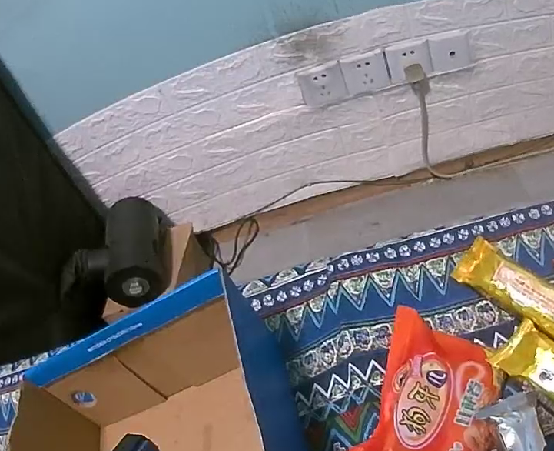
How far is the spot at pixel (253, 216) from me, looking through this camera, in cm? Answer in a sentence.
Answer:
The camera sees the spot at pixel (253, 216) at a depth of 109.7 cm.
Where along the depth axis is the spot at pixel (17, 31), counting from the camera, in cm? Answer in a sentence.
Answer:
Relative to the camera, the spot at pixel (17, 31) sits at a depth of 74.6 cm.
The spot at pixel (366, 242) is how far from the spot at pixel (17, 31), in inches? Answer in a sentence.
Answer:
A string stretched from the spot at pixel (17, 31) to the spot at pixel (366, 242) would measure 32.7 in.
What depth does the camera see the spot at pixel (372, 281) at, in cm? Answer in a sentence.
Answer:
Relative to the camera, the spot at pixel (372, 281) sits at a depth of 40.8 cm.
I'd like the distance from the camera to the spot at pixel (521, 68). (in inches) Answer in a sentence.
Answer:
In this image, the depth of the spot at pixel (521, 68) is roughly 33.3 in.
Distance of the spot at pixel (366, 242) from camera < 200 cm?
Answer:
yes
